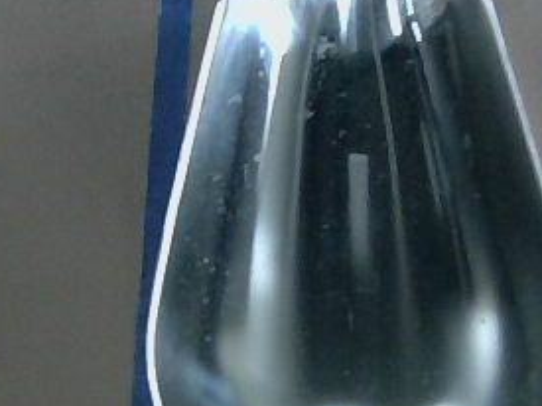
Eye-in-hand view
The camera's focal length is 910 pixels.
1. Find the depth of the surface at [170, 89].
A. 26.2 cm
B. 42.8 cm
A
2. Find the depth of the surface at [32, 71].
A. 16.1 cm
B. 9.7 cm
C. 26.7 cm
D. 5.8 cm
C
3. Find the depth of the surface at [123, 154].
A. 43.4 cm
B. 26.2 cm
B
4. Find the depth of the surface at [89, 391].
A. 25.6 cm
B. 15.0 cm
A
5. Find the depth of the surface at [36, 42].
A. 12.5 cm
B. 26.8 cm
B
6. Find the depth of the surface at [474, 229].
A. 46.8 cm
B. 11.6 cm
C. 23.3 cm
C
